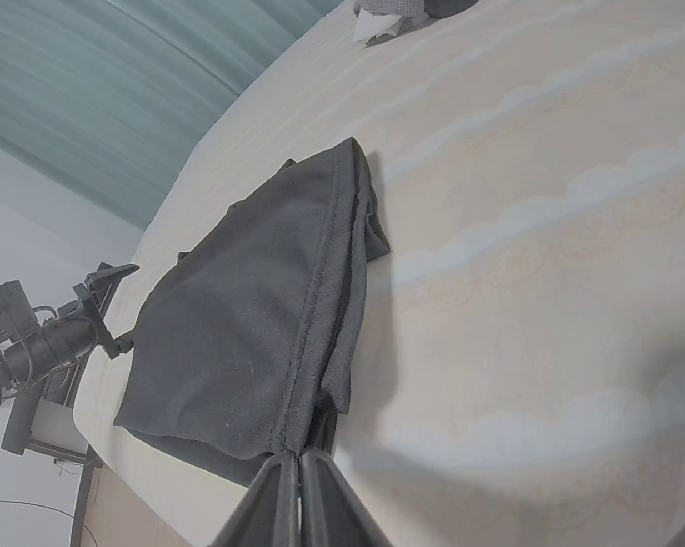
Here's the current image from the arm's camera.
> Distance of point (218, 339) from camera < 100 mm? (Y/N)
N
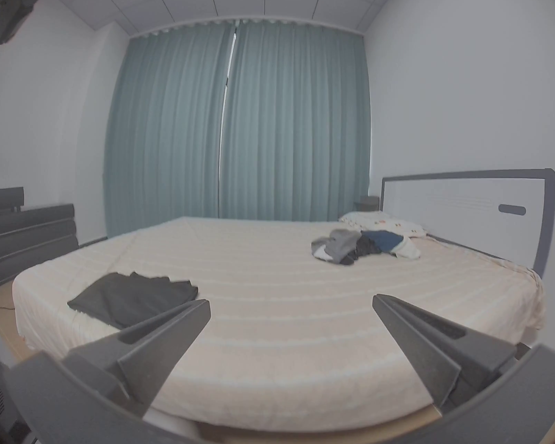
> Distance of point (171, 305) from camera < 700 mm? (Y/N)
Y
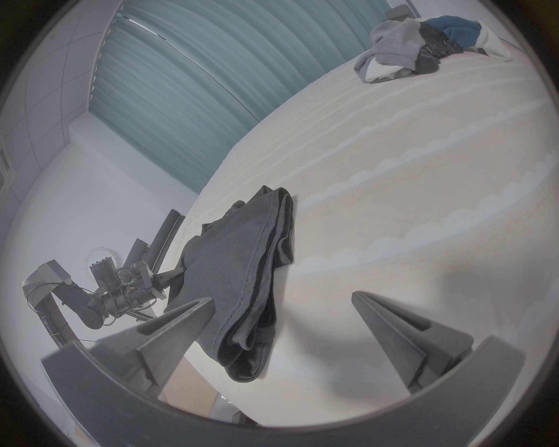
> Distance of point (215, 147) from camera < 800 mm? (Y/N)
N
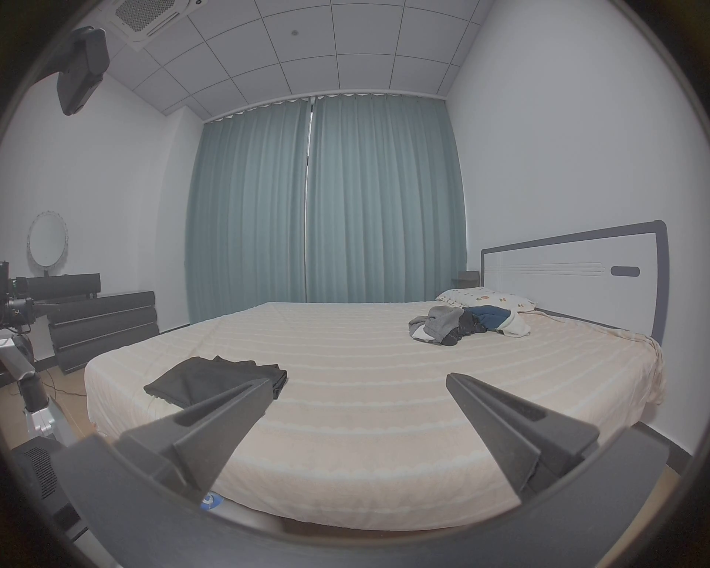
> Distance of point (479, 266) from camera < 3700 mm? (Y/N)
Y
